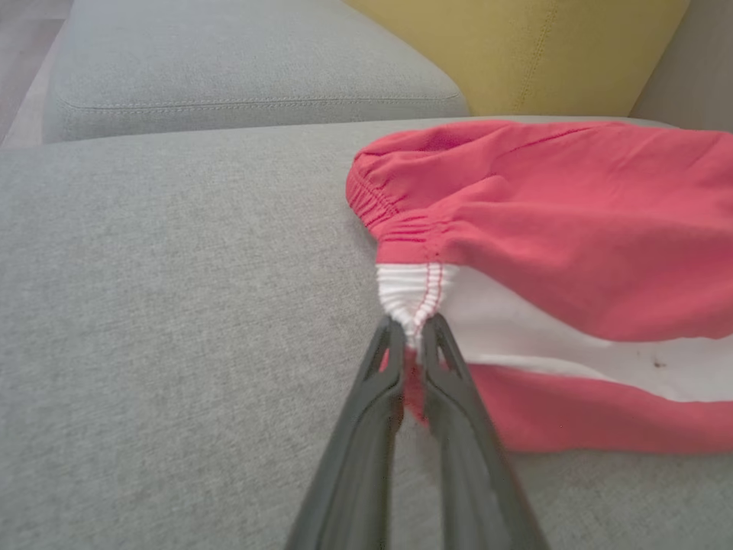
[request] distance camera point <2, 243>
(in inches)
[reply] Around 7.4 in
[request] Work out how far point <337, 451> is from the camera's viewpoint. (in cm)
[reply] Around 6.4 cm
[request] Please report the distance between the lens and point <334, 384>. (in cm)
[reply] Around 14.5 cm
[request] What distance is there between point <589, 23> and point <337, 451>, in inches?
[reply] Around 24.7 in
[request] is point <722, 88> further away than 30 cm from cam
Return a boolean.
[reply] True
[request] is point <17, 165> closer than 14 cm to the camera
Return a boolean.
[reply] False
